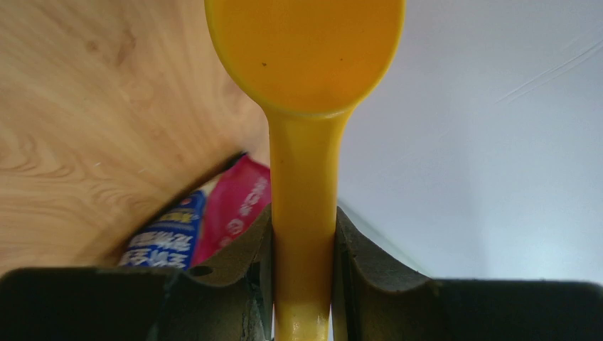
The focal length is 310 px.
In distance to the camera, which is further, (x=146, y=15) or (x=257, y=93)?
(x=146, y=15)

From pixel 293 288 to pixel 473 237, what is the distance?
24.30 inches

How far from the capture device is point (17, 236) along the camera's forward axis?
0.209m

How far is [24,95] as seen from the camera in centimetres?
14.7

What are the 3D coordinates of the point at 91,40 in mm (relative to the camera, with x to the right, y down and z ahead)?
(-111, -69, 156)

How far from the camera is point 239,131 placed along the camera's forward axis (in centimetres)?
46.4

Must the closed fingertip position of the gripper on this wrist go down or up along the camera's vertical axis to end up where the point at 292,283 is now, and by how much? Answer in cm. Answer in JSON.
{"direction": "down", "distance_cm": 2.2}

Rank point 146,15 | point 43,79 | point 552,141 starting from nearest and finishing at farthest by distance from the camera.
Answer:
point 43,79
point 146,15
point 552,141

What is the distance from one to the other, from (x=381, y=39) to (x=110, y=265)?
436 mm

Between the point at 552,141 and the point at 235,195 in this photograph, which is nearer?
the point at 552,141

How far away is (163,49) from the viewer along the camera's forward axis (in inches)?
8.10

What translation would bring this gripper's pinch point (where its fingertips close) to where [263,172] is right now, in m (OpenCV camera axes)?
(-0.072, -0.018, 0.372)

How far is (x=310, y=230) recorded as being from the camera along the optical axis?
0.105m

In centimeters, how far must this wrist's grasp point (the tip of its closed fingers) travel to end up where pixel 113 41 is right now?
14.0

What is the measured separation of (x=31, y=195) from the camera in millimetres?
194

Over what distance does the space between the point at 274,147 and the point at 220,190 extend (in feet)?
1.216

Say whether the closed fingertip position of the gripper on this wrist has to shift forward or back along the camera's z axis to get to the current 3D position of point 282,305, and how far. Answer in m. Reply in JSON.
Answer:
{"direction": "back", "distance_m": 0.036}

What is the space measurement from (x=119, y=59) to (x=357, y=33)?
160 mm

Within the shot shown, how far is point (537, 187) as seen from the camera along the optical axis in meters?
0.394

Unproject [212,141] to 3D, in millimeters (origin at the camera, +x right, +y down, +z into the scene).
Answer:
(-123, -41, 400)

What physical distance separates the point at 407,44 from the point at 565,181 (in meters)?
0.246

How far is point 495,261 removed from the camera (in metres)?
0.629

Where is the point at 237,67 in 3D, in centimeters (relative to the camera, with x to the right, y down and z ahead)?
(-1.9, -2.8, 8.2)

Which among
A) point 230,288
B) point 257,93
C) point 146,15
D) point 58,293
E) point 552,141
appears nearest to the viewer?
point 58,293

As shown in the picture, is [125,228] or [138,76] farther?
[125,228]

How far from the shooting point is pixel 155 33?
189mm

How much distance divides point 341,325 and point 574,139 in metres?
0.347
